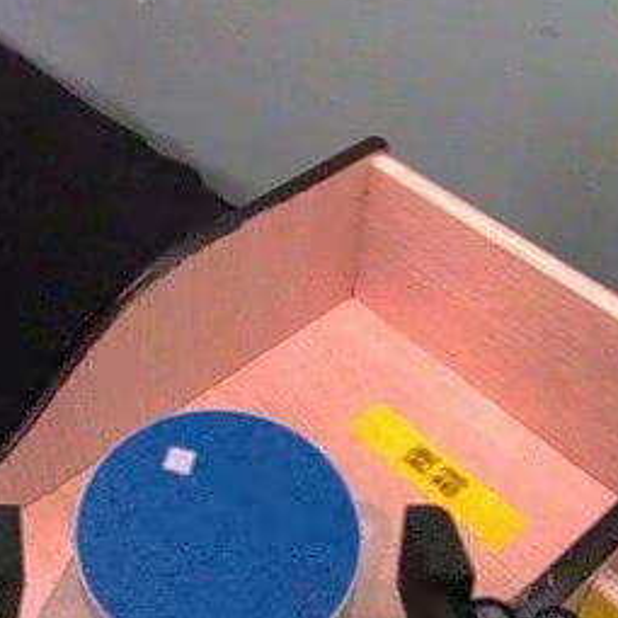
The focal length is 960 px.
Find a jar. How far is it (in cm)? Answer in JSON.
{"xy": [214, 536], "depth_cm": 17.0}
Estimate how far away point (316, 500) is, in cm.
17.4
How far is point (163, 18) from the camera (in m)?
0.45
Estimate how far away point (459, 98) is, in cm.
33.2
